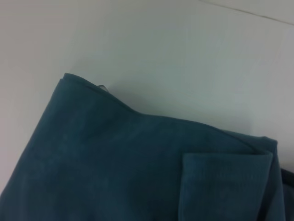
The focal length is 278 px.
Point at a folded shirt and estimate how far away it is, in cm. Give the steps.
Pixel: (115, 161)
Edge pixels: (25, 147), (276, 147)
Apparent span = 276 - 25 = 251 px
Real span ~ 20.0 cm
Depth = focal length * real span / apparent span = 278 * 20.0 / 251 = 22.2 cm
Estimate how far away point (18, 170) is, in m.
0.229
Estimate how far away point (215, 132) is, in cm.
21.1
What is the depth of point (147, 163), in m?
0.202
